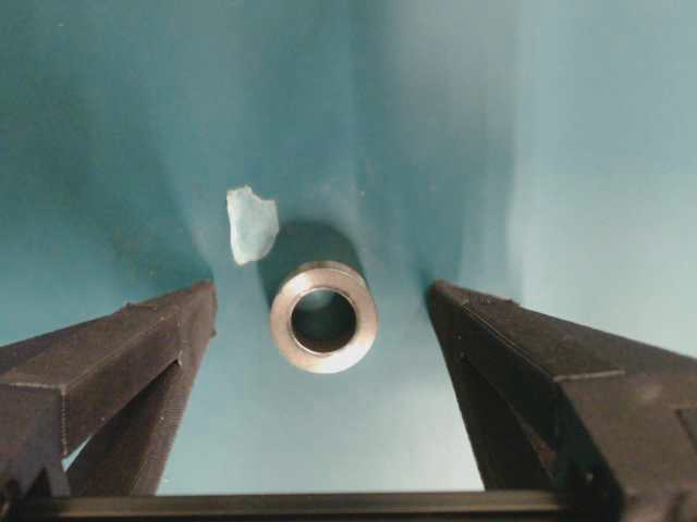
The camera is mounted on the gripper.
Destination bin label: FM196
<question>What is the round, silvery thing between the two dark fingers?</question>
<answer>A metal ring or spacer</answer>
<question>Let me know the depth of the surface at (x=679, y=144). Use centimetres. Just the number.</question>
<answer>16.2</answer>
<question>What's the camera depth reading for the pale blue scrap at (x=252, y=223) (centimetres)? Just the number.</question>
<answer>16.3</answer>
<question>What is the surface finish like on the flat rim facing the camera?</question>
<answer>Shiny, brushed metal</answer>
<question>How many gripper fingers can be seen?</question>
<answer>Two gripper fingers can be seen.</answer>
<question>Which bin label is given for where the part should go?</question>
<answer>The part should go to the bin labelled FM196.</answer>
